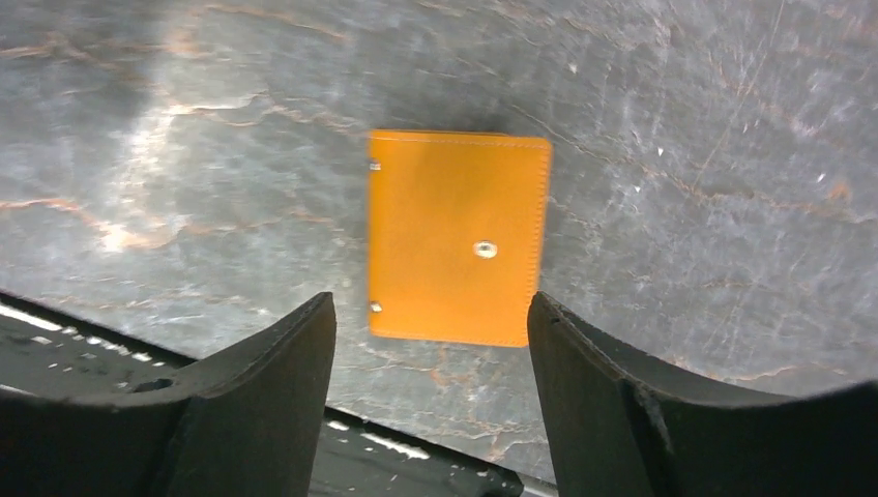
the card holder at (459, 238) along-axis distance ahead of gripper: 54 millimetres.
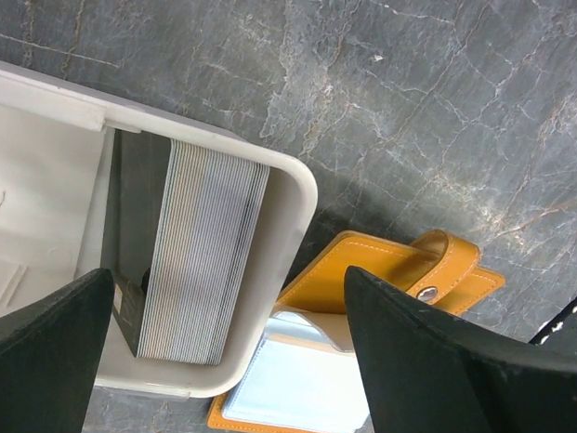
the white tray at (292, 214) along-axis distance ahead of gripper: 6 millimetres.
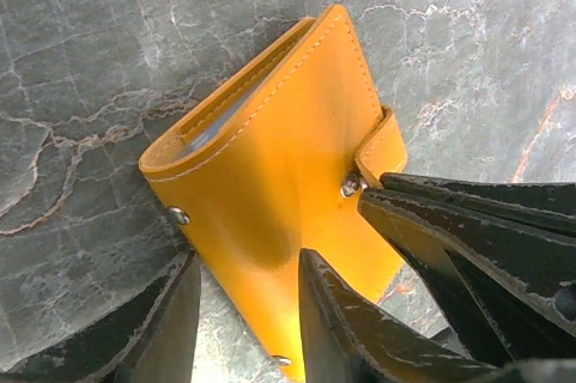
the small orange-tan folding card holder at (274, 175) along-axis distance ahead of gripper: 12 millimetres.
